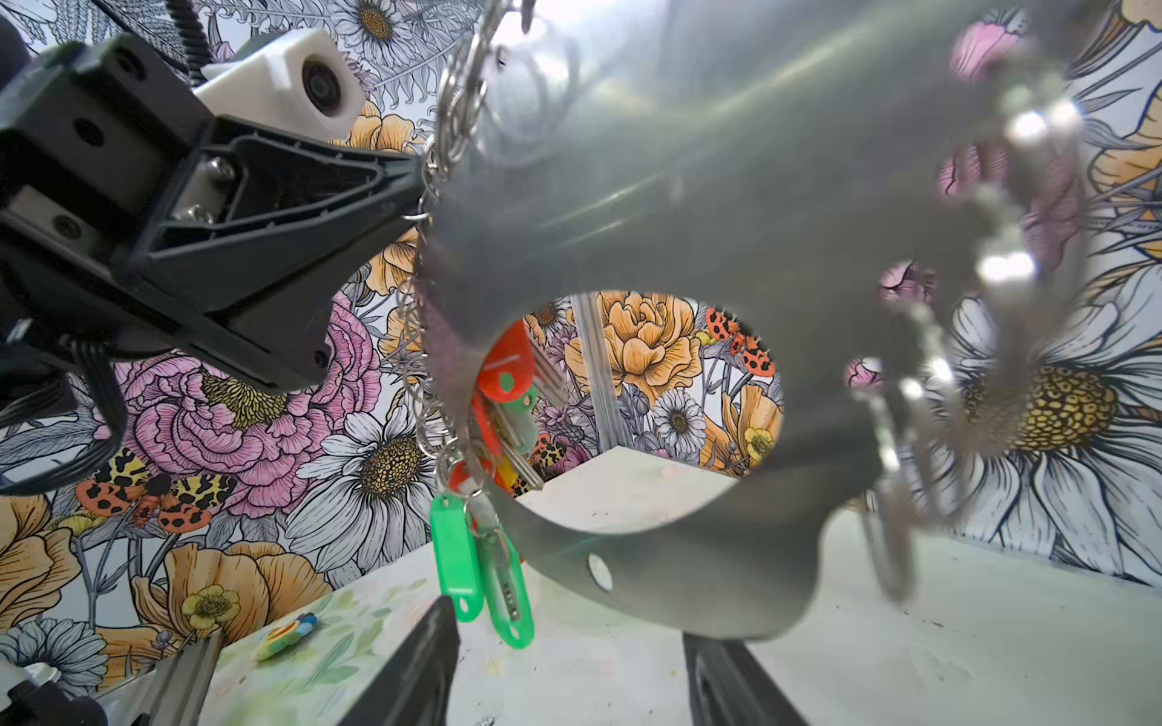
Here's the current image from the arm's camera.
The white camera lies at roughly 18 cm from the camera.
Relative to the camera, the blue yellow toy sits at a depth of 50 cm.
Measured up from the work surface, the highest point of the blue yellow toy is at 2 cm.
